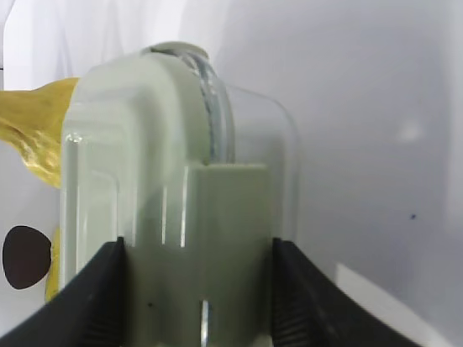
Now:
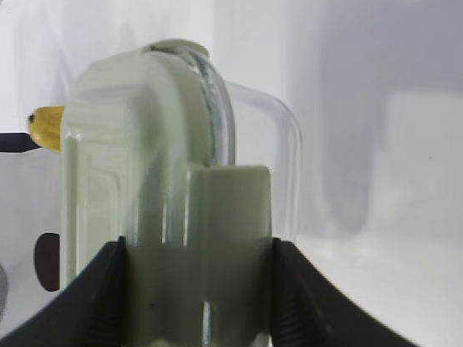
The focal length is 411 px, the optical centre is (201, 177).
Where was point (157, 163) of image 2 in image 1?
moved
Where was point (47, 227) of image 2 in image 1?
[20, 220]
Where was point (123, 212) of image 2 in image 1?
moved
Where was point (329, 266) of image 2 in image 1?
hidden
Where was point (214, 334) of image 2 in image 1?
moved
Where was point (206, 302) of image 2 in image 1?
moved
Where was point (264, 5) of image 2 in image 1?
out of view
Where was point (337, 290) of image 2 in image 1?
on the gripper
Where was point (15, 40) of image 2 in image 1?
[34, 16]
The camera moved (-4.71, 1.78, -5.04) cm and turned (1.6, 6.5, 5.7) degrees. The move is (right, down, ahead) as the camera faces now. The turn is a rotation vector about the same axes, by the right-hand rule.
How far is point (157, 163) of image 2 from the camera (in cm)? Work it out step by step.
In image 1: it moved, so can't triangulate
Depth: about 10.3 cm
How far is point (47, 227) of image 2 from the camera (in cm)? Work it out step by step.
In image 1: (20, 220)
Lens distortion: small
With the camera's turn undone = (20, 220) rotated by (-1.6, -6.5, -5.7) degrees = (-33, 256)
Parallax in x = -33 - 47 = -80 px
Pixels from centre = -33 - 201 = -234 px
Depth = (focal length * move right - pixels from centre * move ahead) / parallax = (411 * (-4.71) - (-234) * (-5.04)) / (-80) = (-1935.81 - 1179.36) / (-80) = -3115.17 / (-80) = 38.9 cm
